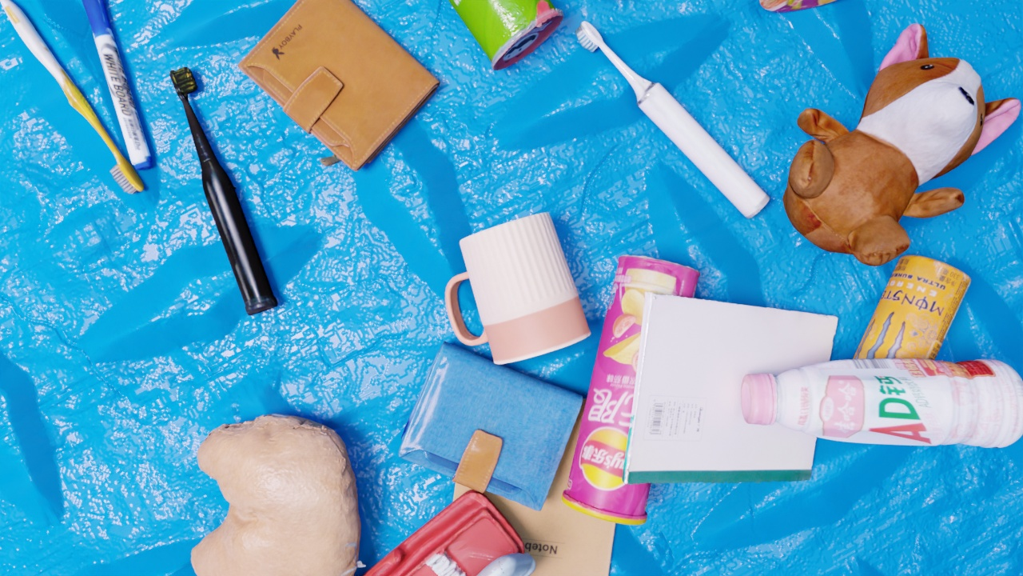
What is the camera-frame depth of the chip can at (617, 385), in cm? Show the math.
Opposite edges: (657, 259), (601, 519)
Physical size across the line of sight ~ 22.0 cm
Size in pixels = sqrt((657 - 601)**2 + (519 - 259)**2) = 266 px
Focal length ~ 730 px
Distance from the camera = focal length * physical size / size in pixels = 730 * 22.0 / 266 = 60.4 cm
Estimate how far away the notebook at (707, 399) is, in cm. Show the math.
Opposite edges: (637, 357), (830, 357)
Physical size across the line of sight ~ 16.0 cm
Size in pixels = 830 - 637 = 193 px
Distance from the camera = focal length * physical size / size in pixels = 730 * 16.0 / 193 = 60.5 cm
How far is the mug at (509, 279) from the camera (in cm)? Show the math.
Opposite edges: (488, 228), (531, 358)
Physical size across the line of sight ~ 11.3 cm
Size in pixels = sqrt((531 - 488)**2 + (358 - 228)**2) = 137 px
Distance from the camera = focal length * physical size / size in pixels = 730 * 11.3 / 137 = 60.2 cm
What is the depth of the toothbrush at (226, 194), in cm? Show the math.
Opposite edges: (178, 70), (264, 311)
Physical size across the line of sight ~ 21.3 cm
Size in pixels = sqrt((264 - 178)**2 + (311 - 70)**2) = 256 px
Distance from the camera = focal length * physical size / size in pixels = 730 * 21.3 / 256 = 60.7 cm
